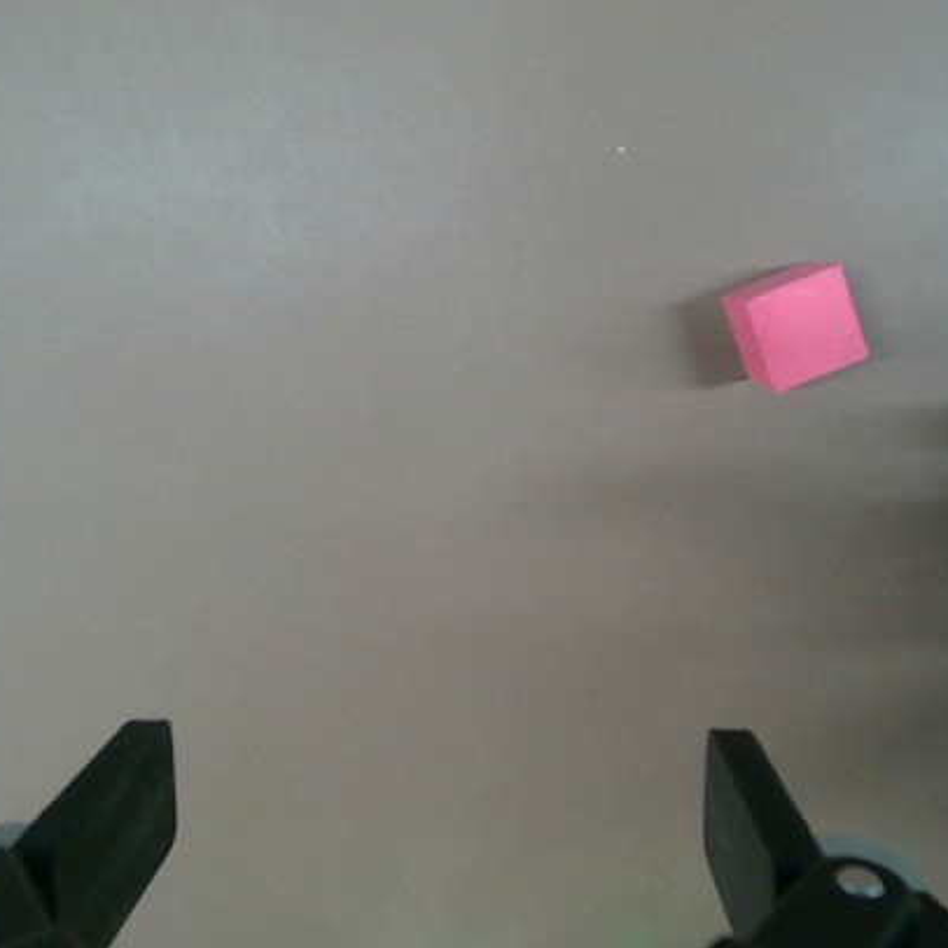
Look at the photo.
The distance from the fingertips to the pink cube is 17.1 inches.
